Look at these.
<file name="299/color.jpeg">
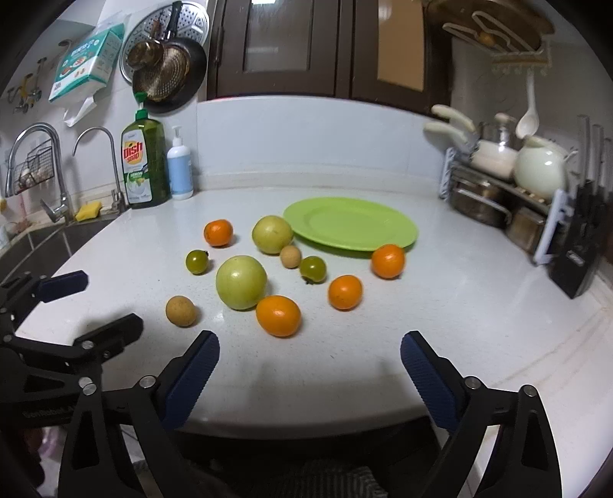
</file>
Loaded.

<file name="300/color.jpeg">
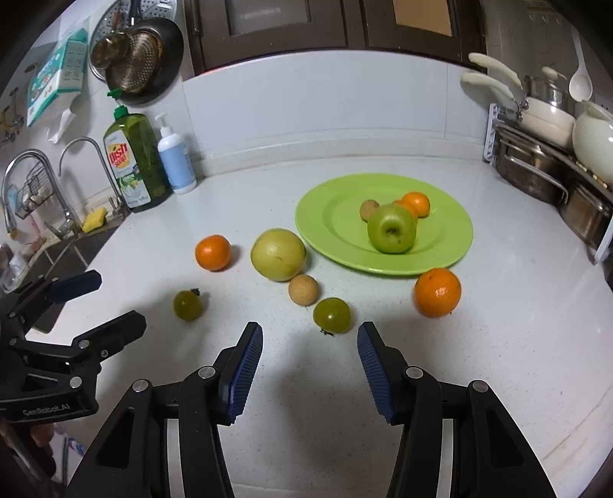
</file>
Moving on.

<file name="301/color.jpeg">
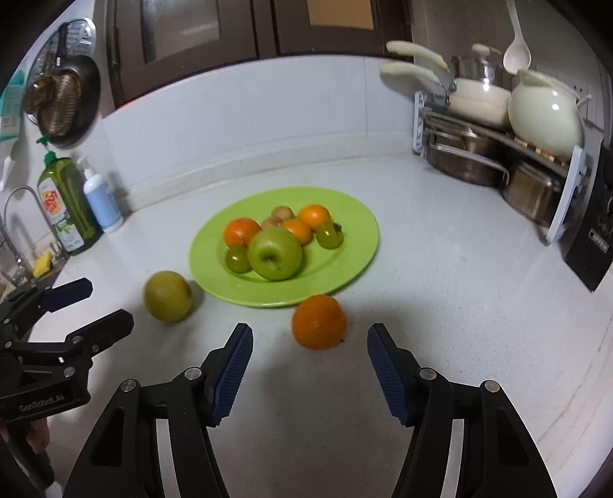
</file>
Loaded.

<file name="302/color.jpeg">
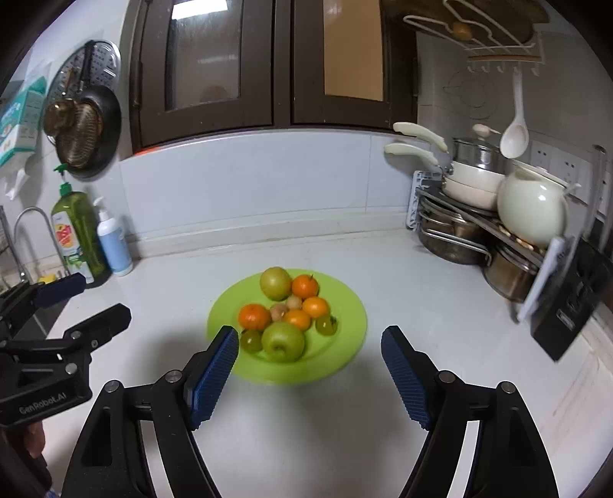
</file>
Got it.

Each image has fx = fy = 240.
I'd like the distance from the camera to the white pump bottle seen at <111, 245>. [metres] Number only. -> 0.375
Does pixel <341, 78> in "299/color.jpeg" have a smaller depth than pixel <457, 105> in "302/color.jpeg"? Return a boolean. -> False
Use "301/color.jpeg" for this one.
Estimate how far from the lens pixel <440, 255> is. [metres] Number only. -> 0.238
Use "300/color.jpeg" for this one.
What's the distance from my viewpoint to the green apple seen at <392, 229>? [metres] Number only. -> 0.209
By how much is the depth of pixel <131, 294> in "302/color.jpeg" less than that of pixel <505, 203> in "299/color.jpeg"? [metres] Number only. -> 0.069
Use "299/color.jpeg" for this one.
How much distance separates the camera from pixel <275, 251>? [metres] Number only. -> 0.289
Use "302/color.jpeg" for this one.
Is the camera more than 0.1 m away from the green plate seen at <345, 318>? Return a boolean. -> True
